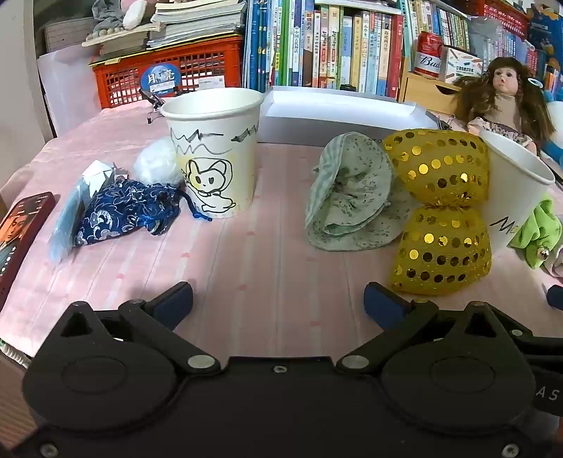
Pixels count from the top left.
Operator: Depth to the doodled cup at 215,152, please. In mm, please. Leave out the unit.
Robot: 167
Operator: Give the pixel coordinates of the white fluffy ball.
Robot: 155,166
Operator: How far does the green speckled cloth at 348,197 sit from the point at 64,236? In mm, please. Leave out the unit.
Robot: 224
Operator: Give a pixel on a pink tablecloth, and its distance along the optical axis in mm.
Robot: 246,261, 176 mm
